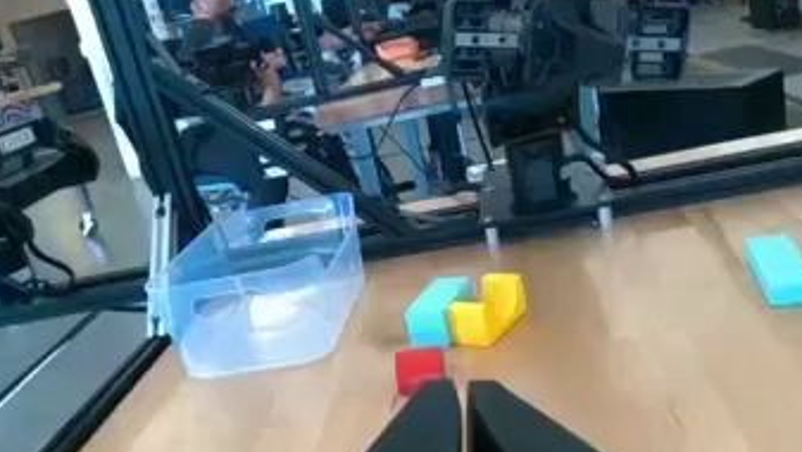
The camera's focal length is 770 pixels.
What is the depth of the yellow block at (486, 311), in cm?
58.8
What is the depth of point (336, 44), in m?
2.429
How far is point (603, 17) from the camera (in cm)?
55.1
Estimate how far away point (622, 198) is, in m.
0.724
